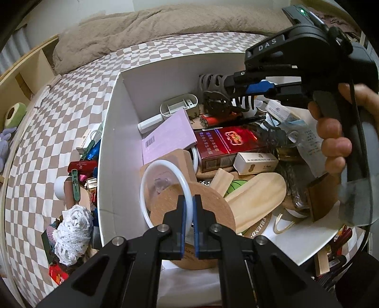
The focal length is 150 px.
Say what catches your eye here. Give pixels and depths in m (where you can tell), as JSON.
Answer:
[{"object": "pink booklet", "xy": [170, 135], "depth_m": 0.196}, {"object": "white ring", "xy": [144, 190]}, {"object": "white box", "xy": [113, 141], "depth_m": 0.129}, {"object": "green clip", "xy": [75, 187], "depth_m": 0.176}, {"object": "red carton", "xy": [227, 144], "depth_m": 0.170}, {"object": "red knife", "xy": [81, 164], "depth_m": 0.198}]

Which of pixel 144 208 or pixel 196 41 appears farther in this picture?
pixel 196 41

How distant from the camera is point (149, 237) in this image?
70 mm

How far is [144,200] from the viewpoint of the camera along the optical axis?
0.160 metres

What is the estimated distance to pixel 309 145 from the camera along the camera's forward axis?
147 mm

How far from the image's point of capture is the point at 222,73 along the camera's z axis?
206 mm

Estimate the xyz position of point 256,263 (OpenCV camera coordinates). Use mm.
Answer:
(34, 50, 54)

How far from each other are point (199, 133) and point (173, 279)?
0.590 feet

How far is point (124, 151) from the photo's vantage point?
0.153m

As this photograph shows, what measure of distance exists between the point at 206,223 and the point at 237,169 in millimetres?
91

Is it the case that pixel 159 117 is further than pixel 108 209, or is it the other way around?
pixel 159 117

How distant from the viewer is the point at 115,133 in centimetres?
13.6

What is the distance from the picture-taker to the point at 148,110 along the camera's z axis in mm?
240

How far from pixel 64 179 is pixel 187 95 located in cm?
25.2

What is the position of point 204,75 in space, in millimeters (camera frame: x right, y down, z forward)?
(25, -135, 198)

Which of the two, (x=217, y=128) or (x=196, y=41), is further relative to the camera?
(x=196, y=41)

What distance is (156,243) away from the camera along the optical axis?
6.6cm

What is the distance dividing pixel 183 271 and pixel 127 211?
9.4 centimetres
